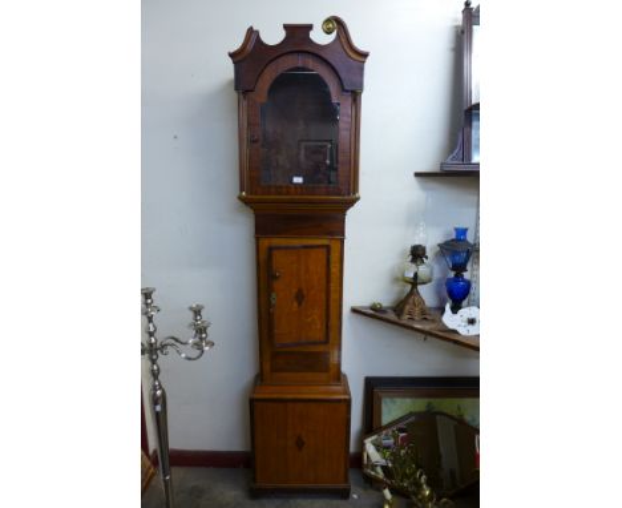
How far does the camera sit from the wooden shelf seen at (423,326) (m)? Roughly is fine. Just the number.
1.9
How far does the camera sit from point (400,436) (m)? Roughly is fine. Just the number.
2.2
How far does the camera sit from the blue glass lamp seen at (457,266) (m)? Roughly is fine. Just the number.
2.0
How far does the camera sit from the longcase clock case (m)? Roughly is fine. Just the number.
1.9
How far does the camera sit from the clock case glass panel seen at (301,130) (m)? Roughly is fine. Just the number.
1.8
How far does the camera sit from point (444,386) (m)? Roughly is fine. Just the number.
2.3
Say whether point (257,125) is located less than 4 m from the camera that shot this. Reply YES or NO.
YES
